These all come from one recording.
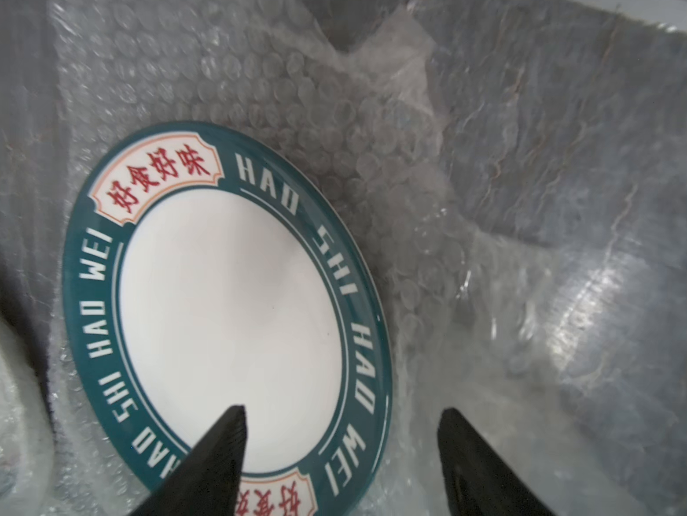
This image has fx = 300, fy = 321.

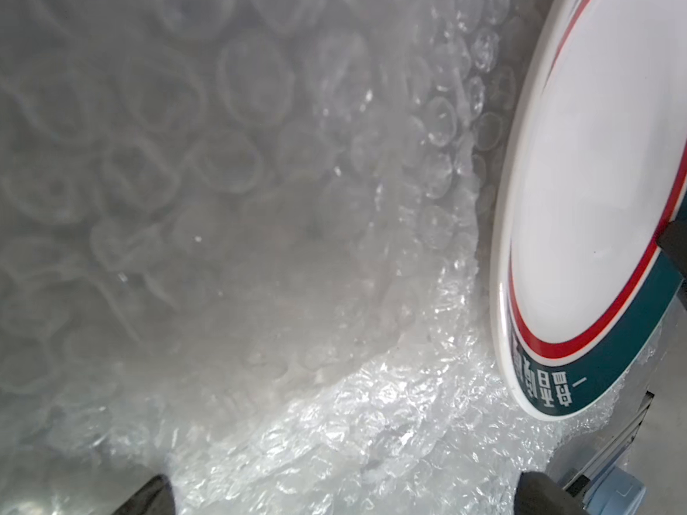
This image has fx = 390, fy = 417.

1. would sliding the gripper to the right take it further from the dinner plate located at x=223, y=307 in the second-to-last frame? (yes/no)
Yes
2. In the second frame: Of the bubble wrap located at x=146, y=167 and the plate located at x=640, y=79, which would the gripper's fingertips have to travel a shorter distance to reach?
The bubble wrap
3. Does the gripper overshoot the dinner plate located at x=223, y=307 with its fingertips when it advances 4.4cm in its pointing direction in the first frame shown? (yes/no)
No
